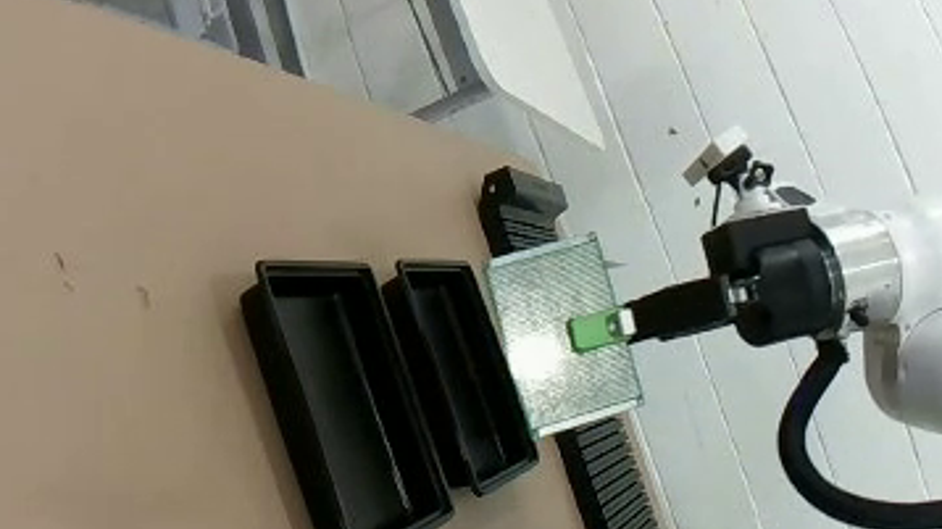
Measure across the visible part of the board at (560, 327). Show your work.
Physical size ≈ 11.6 cm
Edges: (538, 249), (588, 423)
Apparent size = √((588 - 538)² + (423 - 249)²) = 181 px
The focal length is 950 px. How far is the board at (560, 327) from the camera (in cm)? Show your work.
Distance from the camera = focal length × physical size / apparent size = 950 × 11.6 / 181 = 60.9 cm
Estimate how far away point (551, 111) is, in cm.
144.3
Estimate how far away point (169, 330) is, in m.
0.492
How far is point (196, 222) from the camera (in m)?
0.544
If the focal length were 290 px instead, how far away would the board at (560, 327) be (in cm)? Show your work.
Distance from the camera = focal length × physical size / apparent size = 290 × 11.6 / 181 = 18.6 cm
